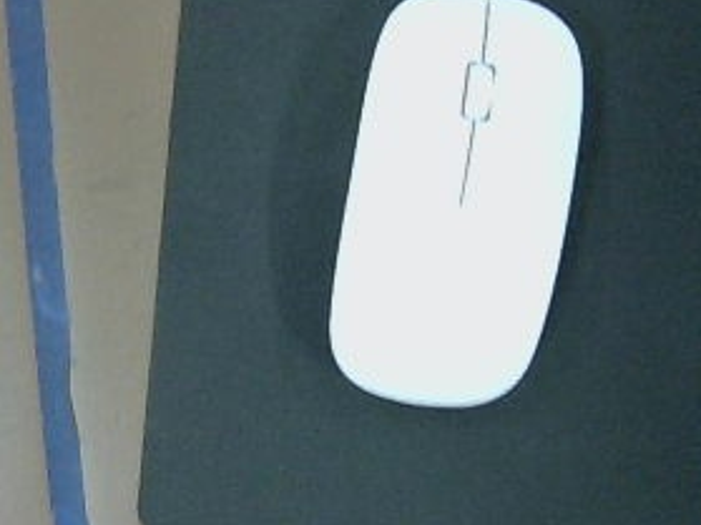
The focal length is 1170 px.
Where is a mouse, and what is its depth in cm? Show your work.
Pixel: (463, 232)
Edge pixels: (349, 180), (567, 218)
Apparent size = sqrt((567 - 349)^2 + (218 - 180)^2) = 221 px
Real size ≈ 5.8 cm
Depth = focal length * real size / apparent size = 1170 * 5.8 / 221 = 30.7 cm
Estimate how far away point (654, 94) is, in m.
0.323
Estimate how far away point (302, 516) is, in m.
0.337
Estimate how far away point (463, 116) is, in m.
0.305
